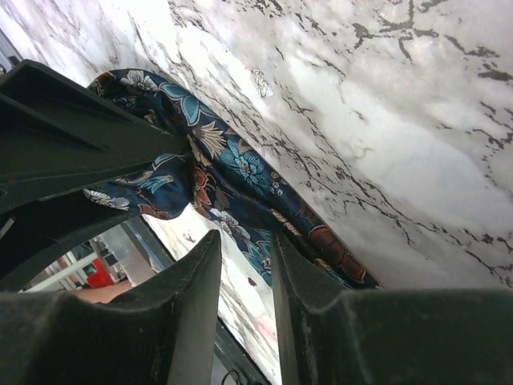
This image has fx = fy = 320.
[request] Are the gripper and the dark blue floral fabric necktie seen at <227, 180> aligned to within 7 millimetres?
[reply] nope
[request] How far in front of the end effector tip, along its axis, is the dark blue floral fabric necktie seen at <227, 180>? (in mm)
[reply] 21
